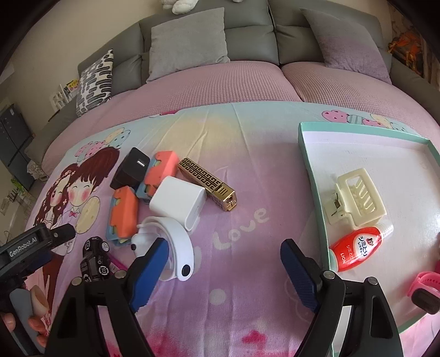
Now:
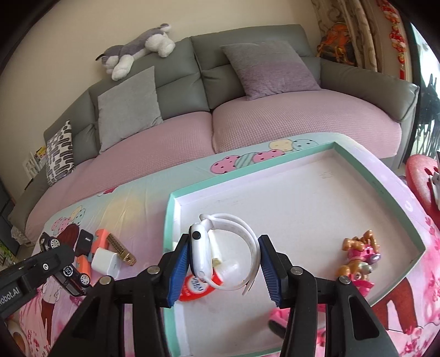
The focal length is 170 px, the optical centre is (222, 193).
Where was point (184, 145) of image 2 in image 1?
[270, 86]
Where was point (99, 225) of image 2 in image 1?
[156, 147]
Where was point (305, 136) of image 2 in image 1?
[396, 122]
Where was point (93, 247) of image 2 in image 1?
[150, 176]
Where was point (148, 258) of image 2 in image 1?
[264, 202]
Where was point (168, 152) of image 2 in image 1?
[250, 87]
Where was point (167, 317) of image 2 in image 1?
hidden
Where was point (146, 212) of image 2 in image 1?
[245, 140]
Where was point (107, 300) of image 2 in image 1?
on the gripper
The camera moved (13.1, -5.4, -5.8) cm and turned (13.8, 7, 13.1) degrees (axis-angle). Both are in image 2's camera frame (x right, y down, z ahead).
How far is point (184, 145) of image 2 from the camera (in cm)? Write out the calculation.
In image 1: (270, 86)
Lens distortion: too large to triangulate
Estimated depth ≈ 47.5 cm
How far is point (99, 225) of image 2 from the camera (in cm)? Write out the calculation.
In image 1: (156, 147)
Lens distortion: too large to triangulate
Estimated depth ≈ 29.4 cm
